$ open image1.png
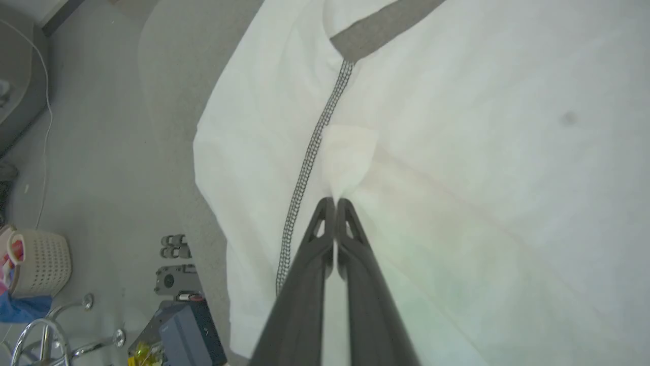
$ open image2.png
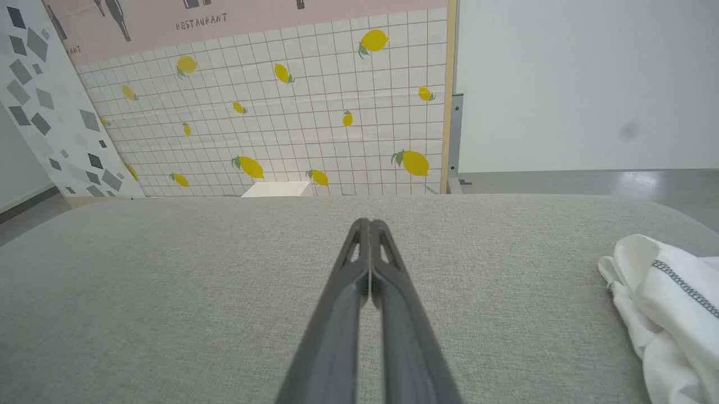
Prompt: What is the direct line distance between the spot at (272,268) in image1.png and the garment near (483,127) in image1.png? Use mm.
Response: 149 mm

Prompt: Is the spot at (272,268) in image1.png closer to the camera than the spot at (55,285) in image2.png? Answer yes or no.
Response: yes

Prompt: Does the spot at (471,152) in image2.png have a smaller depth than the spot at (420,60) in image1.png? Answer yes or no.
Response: no

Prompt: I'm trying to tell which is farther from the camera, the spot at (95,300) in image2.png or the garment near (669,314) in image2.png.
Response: the spot at (95,300) in image2.png

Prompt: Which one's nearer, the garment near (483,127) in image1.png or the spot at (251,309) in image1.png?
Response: the garment near (483,127) in image1.png

